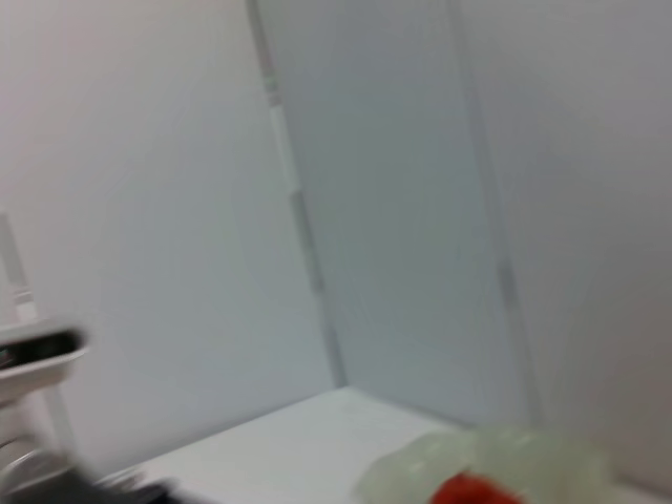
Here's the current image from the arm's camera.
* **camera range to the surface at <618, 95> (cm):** 49.6
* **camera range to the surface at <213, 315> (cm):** 93.7
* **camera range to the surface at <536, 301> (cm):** 62.0
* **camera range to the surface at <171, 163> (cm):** 90.2
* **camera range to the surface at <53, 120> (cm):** 82.6
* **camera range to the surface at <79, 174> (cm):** 84.4
